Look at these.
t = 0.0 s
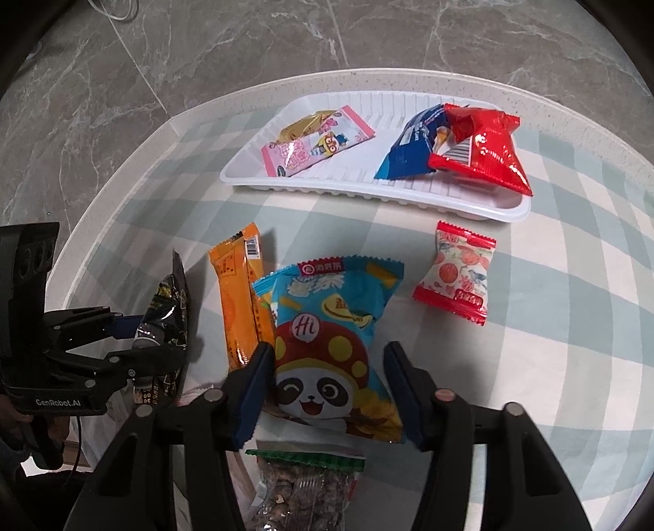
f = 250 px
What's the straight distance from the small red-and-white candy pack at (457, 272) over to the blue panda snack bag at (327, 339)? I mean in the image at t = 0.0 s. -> 8.1 centimeters
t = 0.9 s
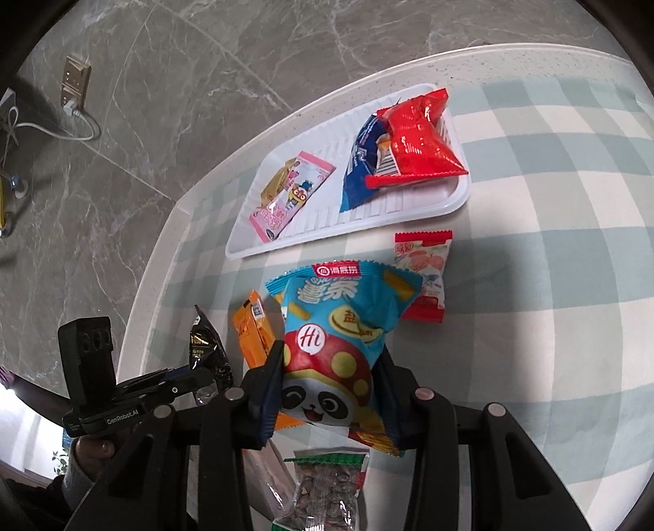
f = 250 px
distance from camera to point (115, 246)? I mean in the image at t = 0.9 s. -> 44.3 centimeters
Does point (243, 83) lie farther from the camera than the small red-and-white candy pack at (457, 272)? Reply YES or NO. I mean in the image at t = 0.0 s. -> YES
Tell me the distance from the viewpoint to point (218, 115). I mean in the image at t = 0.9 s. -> 31.0 centimeters
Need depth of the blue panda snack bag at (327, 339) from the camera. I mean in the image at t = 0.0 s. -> 11.0 centimeters
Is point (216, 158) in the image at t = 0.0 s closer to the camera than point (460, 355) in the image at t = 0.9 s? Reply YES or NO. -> NO
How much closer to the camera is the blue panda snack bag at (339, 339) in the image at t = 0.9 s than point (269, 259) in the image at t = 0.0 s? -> 9.3 centimeters
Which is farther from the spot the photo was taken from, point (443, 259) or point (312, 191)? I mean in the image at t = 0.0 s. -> point (312, 191)
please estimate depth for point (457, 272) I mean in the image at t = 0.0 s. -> 12.8 centimeters
